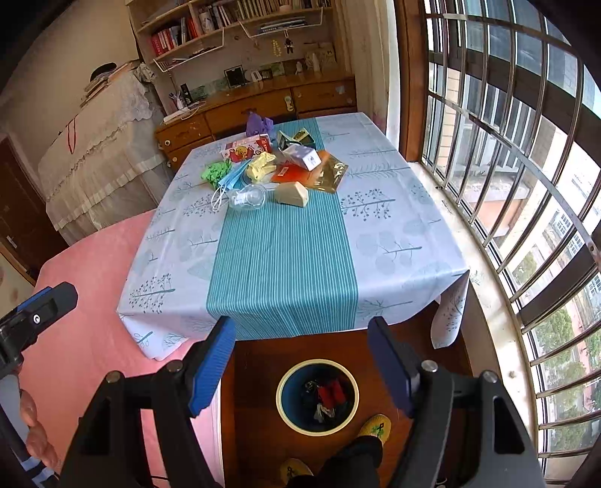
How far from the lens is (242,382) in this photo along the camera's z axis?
84.4 cm

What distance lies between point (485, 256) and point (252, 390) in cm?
104.6

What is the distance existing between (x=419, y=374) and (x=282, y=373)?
2.942 ft

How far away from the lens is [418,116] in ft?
2.68

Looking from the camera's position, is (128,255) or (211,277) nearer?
(211,277)

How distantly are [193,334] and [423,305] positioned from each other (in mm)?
440

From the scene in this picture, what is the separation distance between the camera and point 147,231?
0.49 metres

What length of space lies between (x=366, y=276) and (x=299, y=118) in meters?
1.11

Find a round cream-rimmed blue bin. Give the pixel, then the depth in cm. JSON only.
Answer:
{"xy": [317, 396], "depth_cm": 73.6}

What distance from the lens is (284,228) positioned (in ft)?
1.30

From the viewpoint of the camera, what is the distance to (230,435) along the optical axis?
0.57m

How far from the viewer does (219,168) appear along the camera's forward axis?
505 mm

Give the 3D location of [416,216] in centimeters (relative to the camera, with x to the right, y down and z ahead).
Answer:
(20.3, -7.4, 36.3)

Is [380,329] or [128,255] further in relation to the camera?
[128,255]

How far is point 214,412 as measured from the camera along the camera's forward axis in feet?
1.70

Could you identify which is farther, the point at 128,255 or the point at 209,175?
the point at 128,255

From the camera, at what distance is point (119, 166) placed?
101.9 centimetres

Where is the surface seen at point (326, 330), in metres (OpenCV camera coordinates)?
(0.047, 0.133, 0.411)
